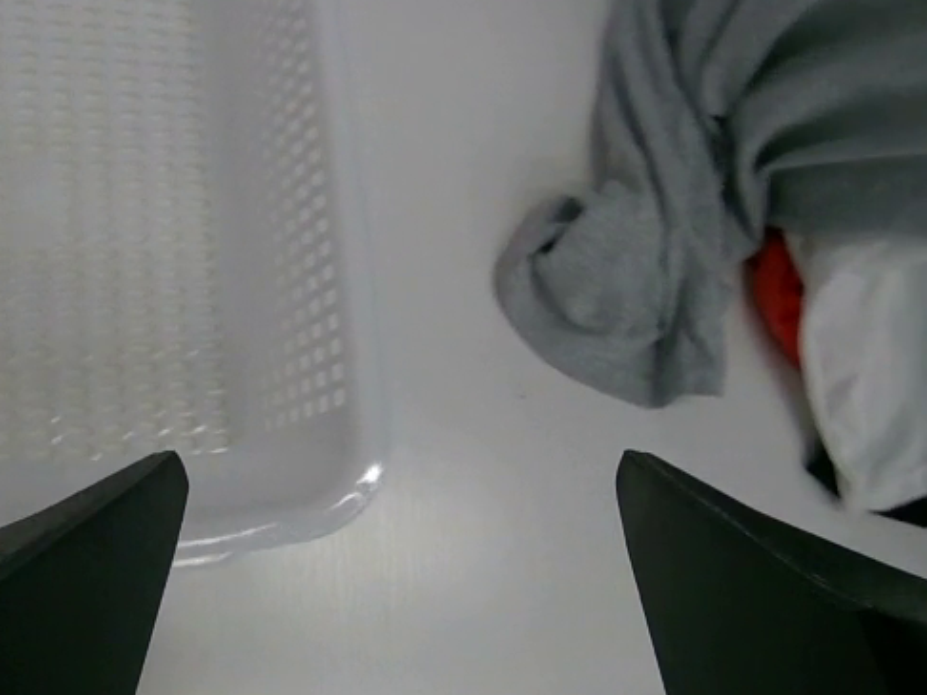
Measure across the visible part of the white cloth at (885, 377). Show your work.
Actual span ≈ 17.3 cm
Edges: (883, 239), (888, 509)
Apparent span = √((888 - 883)² + (509 - 239)²) = 270 px
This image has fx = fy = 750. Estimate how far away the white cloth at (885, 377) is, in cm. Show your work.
Depth = focal length · actual span / apparent span = 750 · 17.3 / 270 = 48.1 cm
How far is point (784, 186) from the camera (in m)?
0.476
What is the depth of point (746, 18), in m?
0.463
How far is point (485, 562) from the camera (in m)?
0.402
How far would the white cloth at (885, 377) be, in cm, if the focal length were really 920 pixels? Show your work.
Depth = focal length · actual span / apparent span = 920 · 17.3 / 270 = 58.9 cm
